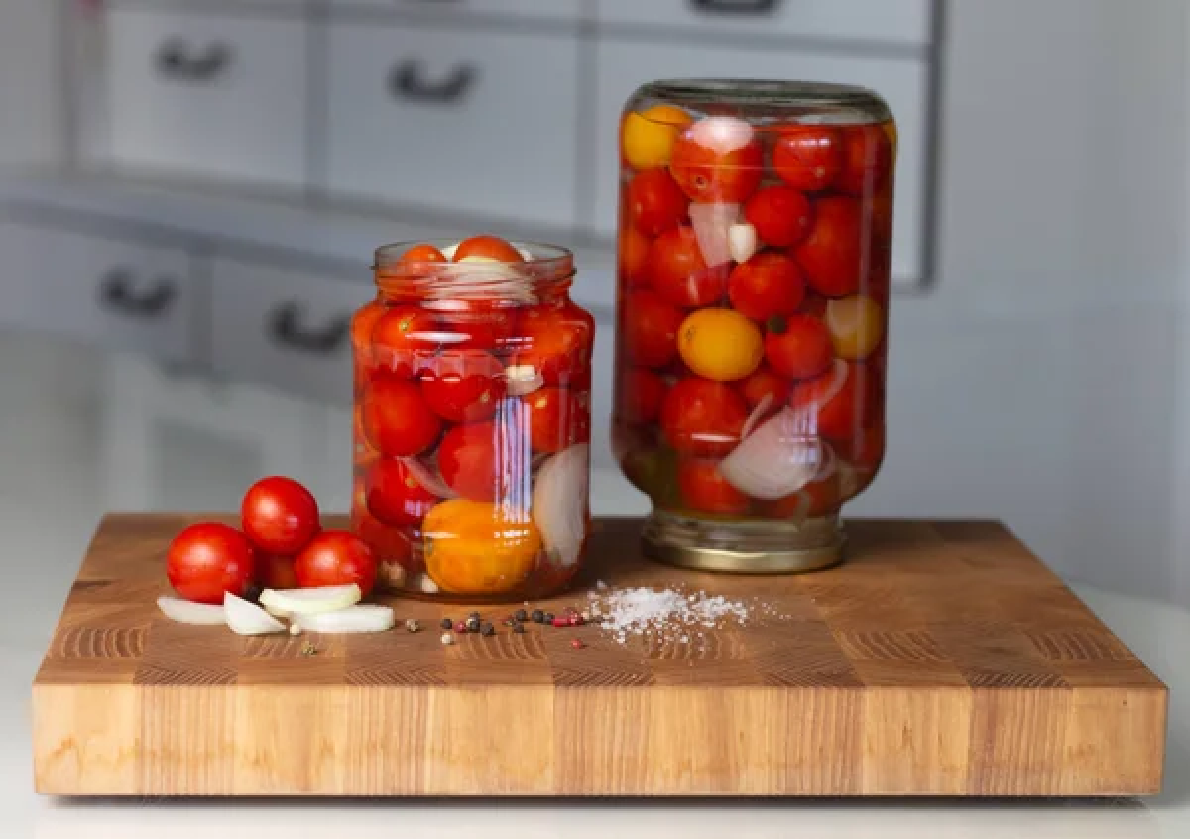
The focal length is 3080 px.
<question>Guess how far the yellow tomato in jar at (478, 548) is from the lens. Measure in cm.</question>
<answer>It's about 116.7 cm away.</answer>
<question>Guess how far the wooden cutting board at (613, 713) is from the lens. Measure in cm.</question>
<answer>It's about 107.4 cm away.</answer>
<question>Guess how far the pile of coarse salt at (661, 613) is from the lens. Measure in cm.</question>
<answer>It's about 117.2 cm away.</answer>
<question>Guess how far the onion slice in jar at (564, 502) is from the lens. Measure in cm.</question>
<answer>It's about 118.4 cm away.</answer>
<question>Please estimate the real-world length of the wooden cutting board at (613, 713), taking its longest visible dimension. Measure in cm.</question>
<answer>About 39.2 cm, I think.</answer>
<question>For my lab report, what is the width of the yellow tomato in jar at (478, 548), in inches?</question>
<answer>It measures about 1.7 in.</answer>
